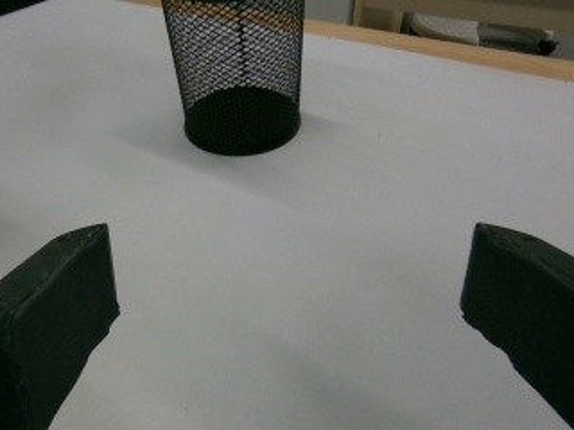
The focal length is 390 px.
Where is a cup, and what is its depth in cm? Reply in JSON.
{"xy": [239, 72], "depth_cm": 21.6}
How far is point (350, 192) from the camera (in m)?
0.23
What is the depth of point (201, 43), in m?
0.21
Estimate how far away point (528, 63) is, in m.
0.36
